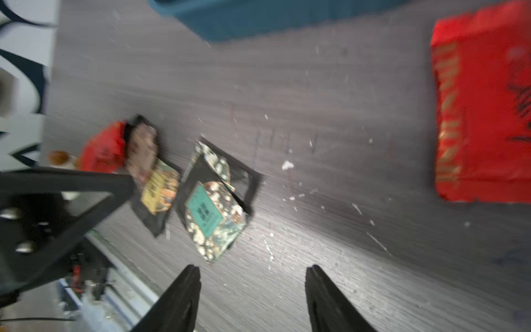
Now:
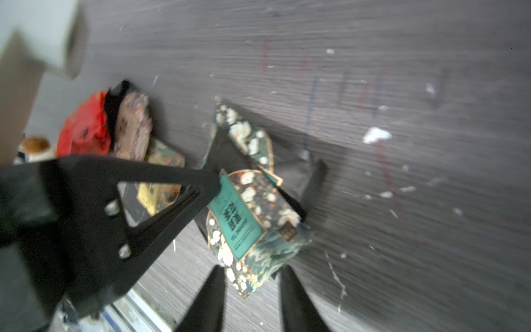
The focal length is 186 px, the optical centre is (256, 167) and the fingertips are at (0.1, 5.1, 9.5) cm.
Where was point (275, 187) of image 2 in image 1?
[231, 192]
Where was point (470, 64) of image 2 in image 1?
[326, 133]
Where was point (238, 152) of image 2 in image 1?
[210, 171]
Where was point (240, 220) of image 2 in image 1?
[208, 213]
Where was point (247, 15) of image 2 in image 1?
[223, 87]
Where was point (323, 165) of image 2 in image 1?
[256, 180]
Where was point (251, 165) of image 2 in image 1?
[217, 179]
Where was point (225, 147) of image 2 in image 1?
[201, 168]
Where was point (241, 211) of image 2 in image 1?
[209, 208]
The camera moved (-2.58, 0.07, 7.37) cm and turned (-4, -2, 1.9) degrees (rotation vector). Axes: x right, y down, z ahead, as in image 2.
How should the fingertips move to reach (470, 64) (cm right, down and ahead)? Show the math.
Match in image 1: (326, 133)
Lens distortion: small
Without the rotation = (326, 133) rotated by (4, 2, -1.9) degrees = (333, 116)
Disparity in x = 333 - 470 = -137 px
Pixels from centre = 333 - 256 = 77 px
Depth = (focal length * move right - pixels from centre * move ahead) / disparity = (186 * (-2.58) - 77 * 7.37) / (-137) = (-479.88 - 567.49) / (-137) = -1047.37 / (-137) = 7.6 cm
Right of the camera ≈ 8.7 cm
Down from the camera ≈ -3.9 cm
Offset = (right, down, depth) - fingertips = (8.7, -3.9, 7.6) - (0.1, 5.1, 9.5) = (8.6, -9.0, -1.9) cm
Would the fingertips close on that exact spot? no
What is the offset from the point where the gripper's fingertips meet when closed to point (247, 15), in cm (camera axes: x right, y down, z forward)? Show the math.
Match in image 1: (223, 87)
Lens distortion: small
Without the rotation = (223, 87) rotated by (4, 2, -1.9) degrees = (226, 73)
Disparity in y = 73 - 15 = 58 px
Pixels from centre = 73 - 167 = -94 px
Depth = (focal length * move down - pixels from centre * move ahead) / disparity = (186 * 0.07 - (-94) * 7.37) / 58 = (13.02 - (-692.78)) / 58 = 705.8 / 58 = 12.2 cm
Right of the camera ≈ -0.6 cm
Down from the camera ≈ -9.3 cm
Offset = (right, down, depth) - fingertips = (-0.6, -9.3, 12.2) - (0.1, 5.1, 9.5) = (-0.7, -14.4, 2.7) cm
Would the fingertips close on that exact spot? no
